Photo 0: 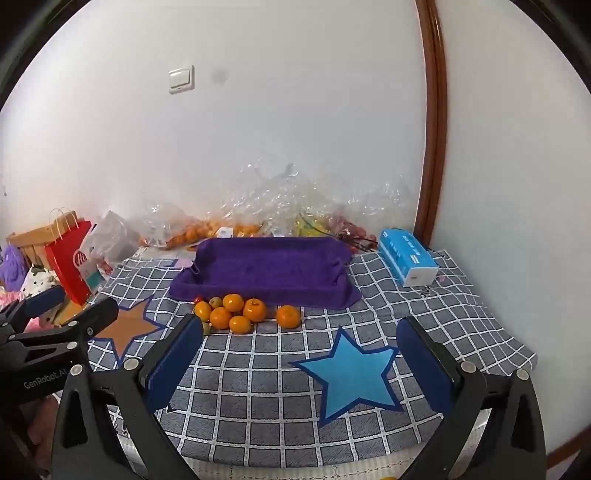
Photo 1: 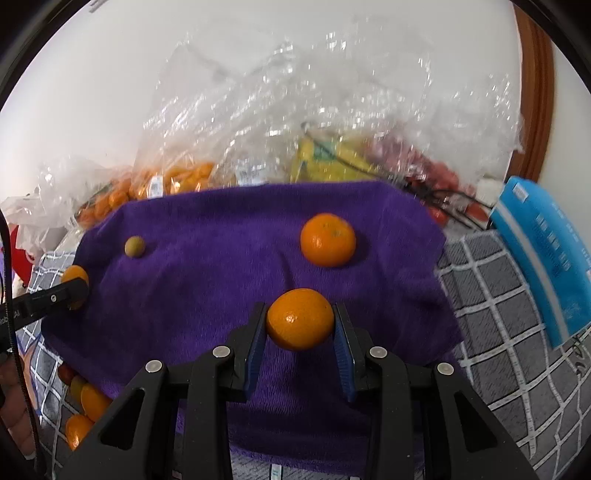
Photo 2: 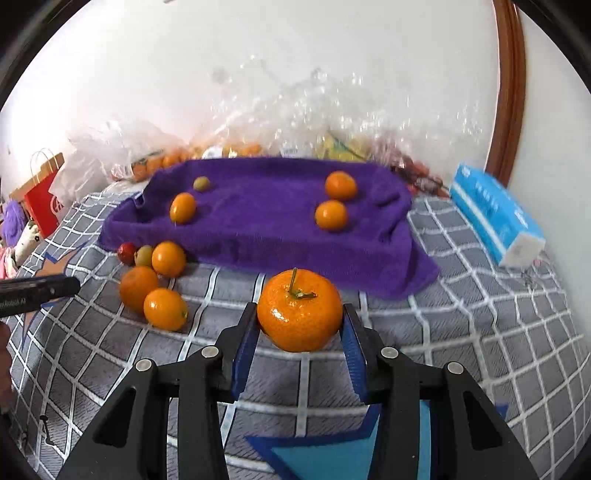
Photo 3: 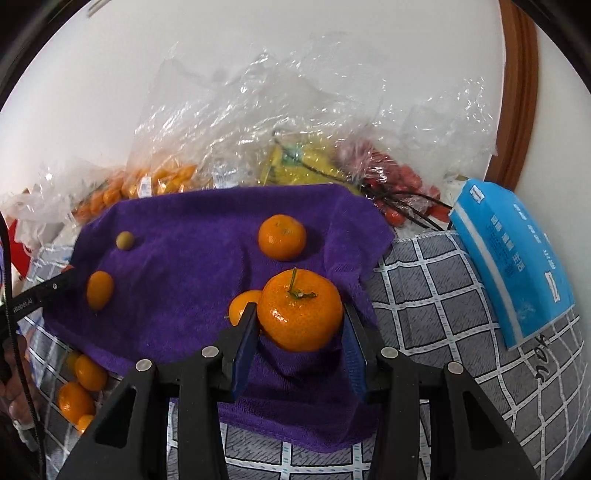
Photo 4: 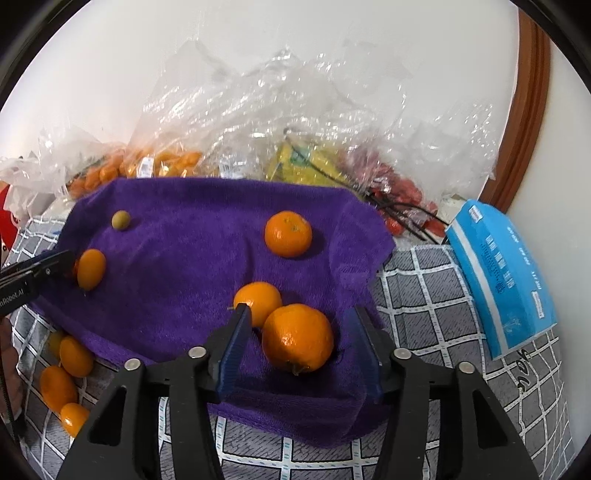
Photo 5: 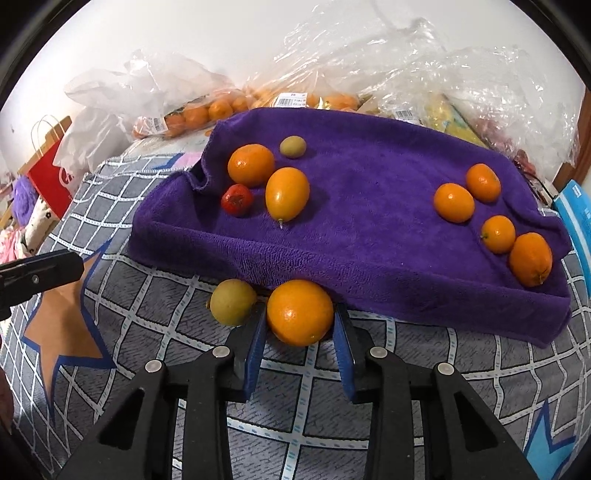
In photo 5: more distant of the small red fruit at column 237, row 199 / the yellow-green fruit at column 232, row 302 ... The small red fruit
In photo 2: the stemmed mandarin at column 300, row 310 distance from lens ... 10.0 cm
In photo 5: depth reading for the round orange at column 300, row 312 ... 10.1 cm
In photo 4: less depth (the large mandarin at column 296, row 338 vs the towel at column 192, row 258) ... The large mandarin
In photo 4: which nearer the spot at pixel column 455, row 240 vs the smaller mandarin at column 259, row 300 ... The smaller mandarin at column 259, row 300
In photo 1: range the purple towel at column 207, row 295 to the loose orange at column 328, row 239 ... 10.2 cm
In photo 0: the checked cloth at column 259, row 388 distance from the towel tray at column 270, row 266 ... 30.6 cm
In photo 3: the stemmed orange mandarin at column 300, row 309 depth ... 10.1 cm
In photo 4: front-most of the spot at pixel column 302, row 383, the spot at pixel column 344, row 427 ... The spot at pixel column 344, row 427
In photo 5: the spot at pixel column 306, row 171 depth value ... 20.1 cm
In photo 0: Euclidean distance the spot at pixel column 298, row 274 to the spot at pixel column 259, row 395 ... 28.7 cm
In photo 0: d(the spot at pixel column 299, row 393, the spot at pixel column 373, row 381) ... 10.9 cm
